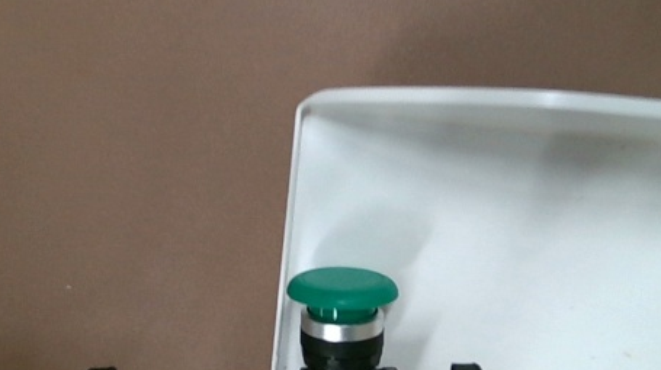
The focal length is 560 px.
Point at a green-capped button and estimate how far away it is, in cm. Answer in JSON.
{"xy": [339, 295], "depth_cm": 18.4}
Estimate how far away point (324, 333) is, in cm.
18.4
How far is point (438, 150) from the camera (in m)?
0.212
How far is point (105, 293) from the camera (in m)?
0.304
